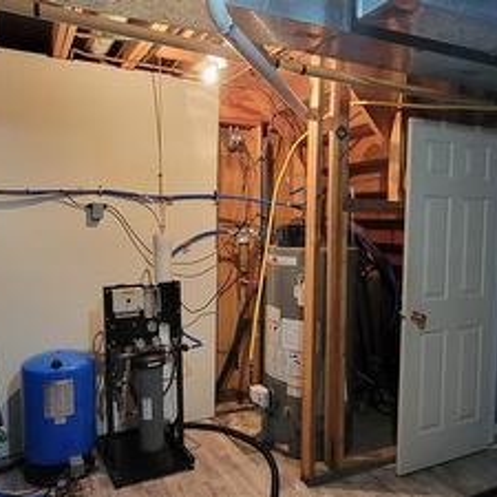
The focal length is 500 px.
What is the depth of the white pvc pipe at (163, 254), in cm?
320.1
